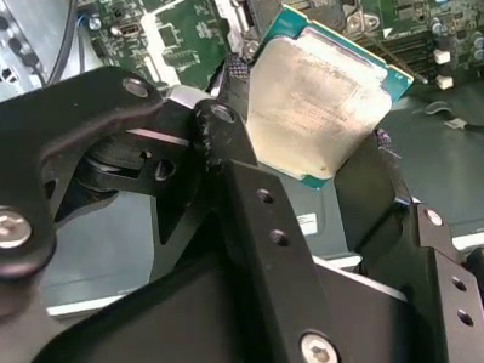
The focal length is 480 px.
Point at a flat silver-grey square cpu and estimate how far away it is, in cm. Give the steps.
Position in the image: (320, 101)
Endpoints: (249, 69), (366, 135)
Size in the image = √((366 − 249)² + (135 − 69)²) = 134 px
True size ≈ 4.2 cm
Distance = focal length × true size / size in the image = 480 × 4.2 / 134 = 15.0 cm
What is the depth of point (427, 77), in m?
0.341
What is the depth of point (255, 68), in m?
0.138
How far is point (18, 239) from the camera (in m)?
0.060
